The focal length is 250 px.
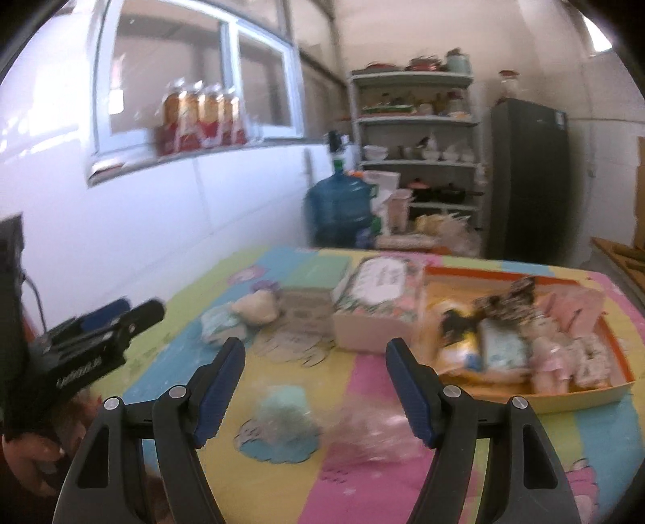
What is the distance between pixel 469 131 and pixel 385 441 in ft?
7.558

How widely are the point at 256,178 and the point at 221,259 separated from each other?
28.6cm

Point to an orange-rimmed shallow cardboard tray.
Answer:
(585, 393)

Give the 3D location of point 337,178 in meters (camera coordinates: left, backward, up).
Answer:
(-0.083, -0.989, 0.410)

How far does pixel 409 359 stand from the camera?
0.094 m

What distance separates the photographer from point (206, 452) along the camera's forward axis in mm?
166

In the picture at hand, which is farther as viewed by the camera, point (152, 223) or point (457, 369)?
point (152, 223)

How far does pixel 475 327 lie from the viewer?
22.0 cm

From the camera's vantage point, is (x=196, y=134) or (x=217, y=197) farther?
(x=217, y=197)

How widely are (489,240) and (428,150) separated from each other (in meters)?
0.967

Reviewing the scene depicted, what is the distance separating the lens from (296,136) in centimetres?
110.2

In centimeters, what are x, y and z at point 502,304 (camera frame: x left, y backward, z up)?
(-20.6, -22.0, -3.2)

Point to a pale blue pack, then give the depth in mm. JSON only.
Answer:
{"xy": [502, 347], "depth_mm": 191}

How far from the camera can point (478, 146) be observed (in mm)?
1431

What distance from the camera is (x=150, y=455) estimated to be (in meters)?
0.153

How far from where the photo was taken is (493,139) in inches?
57.24

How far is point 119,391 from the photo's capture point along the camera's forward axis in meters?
0.222

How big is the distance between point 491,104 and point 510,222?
1.087 metres

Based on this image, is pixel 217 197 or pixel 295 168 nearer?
pixel 217 197

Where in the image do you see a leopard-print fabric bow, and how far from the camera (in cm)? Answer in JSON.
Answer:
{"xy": [510, 300], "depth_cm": 21.4}
